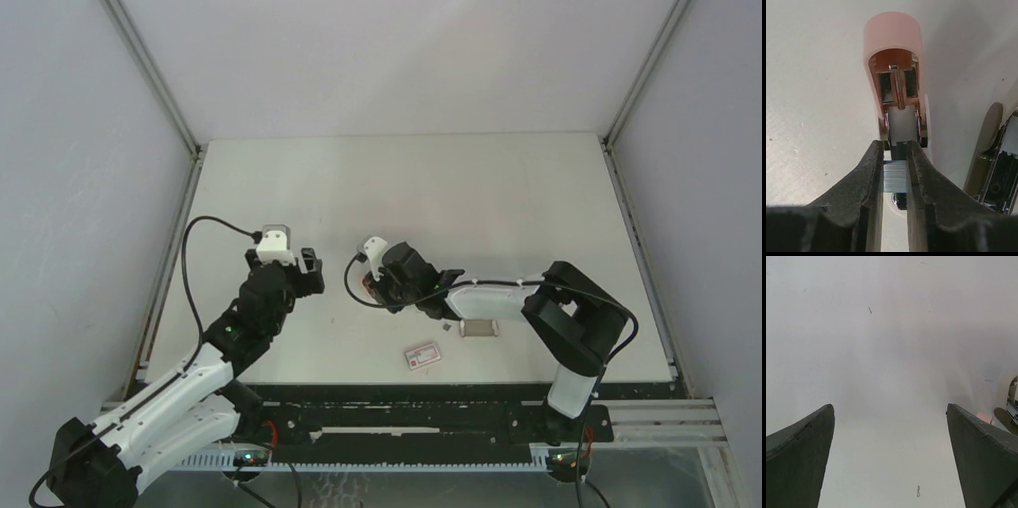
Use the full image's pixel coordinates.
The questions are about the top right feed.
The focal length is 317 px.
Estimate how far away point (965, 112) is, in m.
0.17
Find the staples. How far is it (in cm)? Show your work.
Location: (897, 179)
Edge pixels: (895, 161), (895, 192)
Span in the image = 192 - 161 = 31 px
Real span ≈ 1.6 cm
Depth = focal length · real span / span in the image = 317 · 1.6 / 31 = 16.4 cm
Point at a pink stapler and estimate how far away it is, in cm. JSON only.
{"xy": [894, 45], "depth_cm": 10.8}
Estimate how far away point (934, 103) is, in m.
0.18
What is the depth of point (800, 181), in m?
0.18
